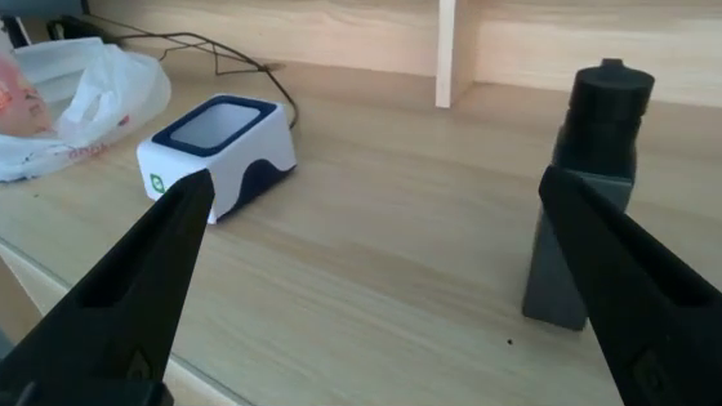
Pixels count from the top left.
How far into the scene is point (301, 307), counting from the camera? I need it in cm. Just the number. 27.2
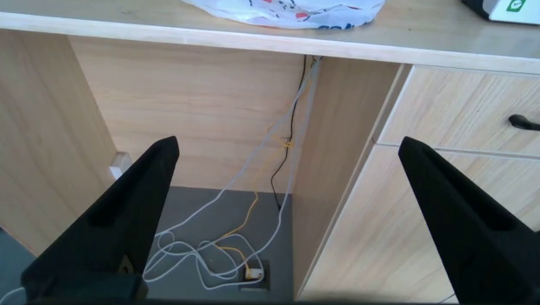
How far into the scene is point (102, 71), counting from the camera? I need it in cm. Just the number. 93.9
